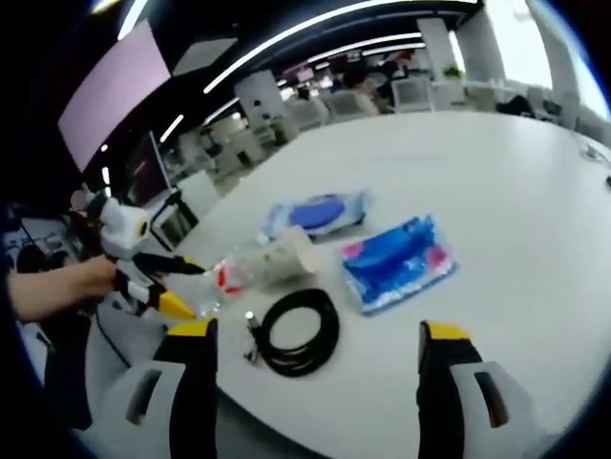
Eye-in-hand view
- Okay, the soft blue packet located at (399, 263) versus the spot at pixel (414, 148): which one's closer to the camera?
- the soft blue packet located at (399, 263)
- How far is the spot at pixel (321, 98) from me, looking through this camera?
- 265 cm
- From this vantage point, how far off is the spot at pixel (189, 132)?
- 409 cm
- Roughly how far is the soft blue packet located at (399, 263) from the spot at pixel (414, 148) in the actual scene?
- 41 cm
